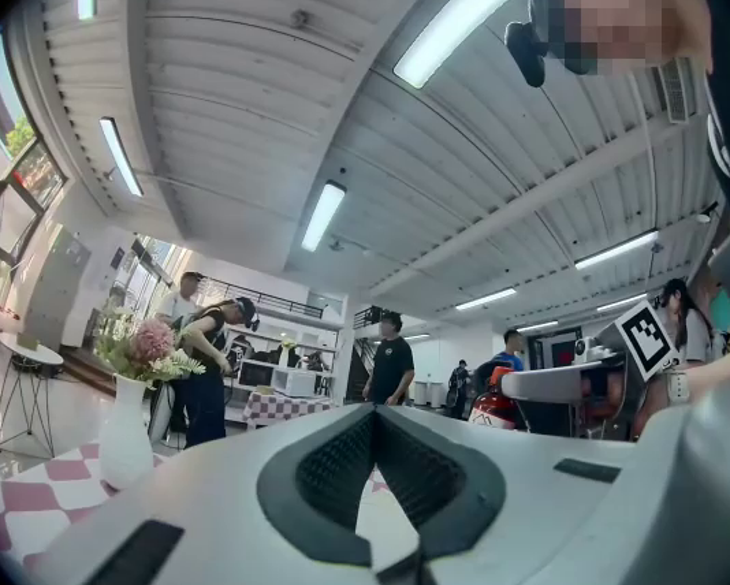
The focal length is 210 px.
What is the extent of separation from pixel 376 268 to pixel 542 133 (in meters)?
3.068

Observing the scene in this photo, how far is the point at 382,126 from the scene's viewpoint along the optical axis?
1.478 metres

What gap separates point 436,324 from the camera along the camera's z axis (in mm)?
5304

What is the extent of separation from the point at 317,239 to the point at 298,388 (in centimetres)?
168.7

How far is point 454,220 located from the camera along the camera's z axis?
236.2 centimetres

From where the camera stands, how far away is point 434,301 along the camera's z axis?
185.65 inches

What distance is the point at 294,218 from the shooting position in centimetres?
251.9

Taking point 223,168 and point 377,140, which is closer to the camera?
point 377,140

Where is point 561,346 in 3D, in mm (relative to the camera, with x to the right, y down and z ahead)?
(5871, 1621, 4577)

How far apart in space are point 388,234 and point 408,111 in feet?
5.367

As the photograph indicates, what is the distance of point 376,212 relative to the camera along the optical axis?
97.20 inches

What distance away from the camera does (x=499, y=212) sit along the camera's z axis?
1997 mm

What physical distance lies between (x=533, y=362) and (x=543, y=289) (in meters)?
2.946

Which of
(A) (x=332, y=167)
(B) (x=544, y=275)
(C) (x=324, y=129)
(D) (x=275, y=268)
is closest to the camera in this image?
(C) (x=324, y=129)

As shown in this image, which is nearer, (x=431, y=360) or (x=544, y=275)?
(x=544, y=275)

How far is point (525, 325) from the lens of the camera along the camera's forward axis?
4606mm

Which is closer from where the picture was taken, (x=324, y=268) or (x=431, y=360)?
(x=324, y=268)

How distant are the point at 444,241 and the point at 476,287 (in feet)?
5.465

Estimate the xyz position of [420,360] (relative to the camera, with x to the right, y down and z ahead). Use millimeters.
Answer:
(1604, 1984, 5704)

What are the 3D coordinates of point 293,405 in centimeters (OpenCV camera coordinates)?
(-66.2, 102.1, 169.2)

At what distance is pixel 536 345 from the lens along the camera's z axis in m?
4.952

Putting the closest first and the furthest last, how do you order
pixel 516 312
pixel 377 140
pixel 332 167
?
pixel 377 140
pixel 332 167
pixel 516 312

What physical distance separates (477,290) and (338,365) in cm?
316.8
